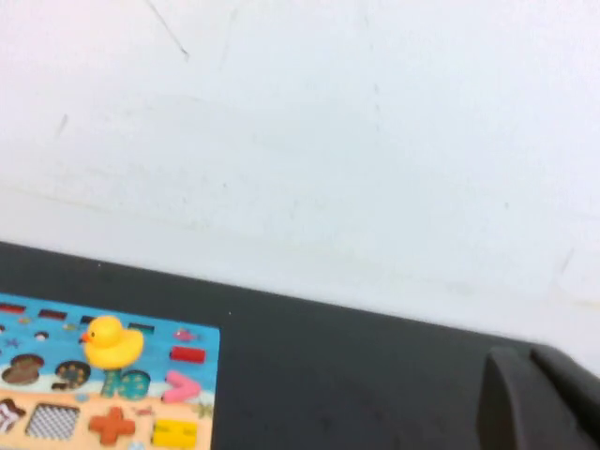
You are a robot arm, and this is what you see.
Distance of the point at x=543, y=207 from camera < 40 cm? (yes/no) no
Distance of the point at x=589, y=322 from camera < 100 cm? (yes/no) yes
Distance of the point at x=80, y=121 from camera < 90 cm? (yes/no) yes
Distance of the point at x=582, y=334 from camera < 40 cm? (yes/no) no
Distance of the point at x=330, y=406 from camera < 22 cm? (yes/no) no
